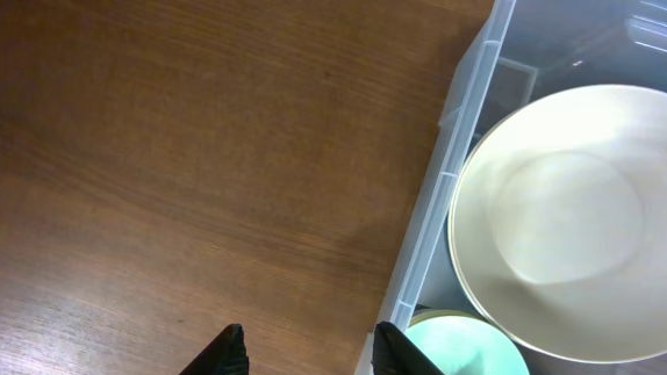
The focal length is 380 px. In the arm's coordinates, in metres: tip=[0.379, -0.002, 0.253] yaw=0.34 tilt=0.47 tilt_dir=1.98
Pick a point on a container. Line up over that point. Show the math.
Container: at (536, 53)
Going straight down, the gripper lands at: (323, 248)
Error right in the picture ≈ 0.189 m
Error up in the picture ≈ 0.177 m
Picture right, in the arm's axes = (cos(yaw), sin(yaw)) = (cos(0.34), sin(0.34)) = (0.943, 0.333)
Picture up, in the arm's axes = (-sin(yaw), cos(yaw)) = (-0.333, 0.943)
Move = error right × picture right + error up × picture up = 0.189 × (0.943, 0.333) + 0.177 × (-0.333, 0.943) = (0.119, 0.230) m
New position = tip + move = (0.379, -0.002) + (0.119, 0.230) = (0.498, 0.228) m
Distance to move = √(0.119² + 0.230²) = 0.259 m
Lined up before moving (within 0.02 m)? 0.259 ≥ 0.02, so no
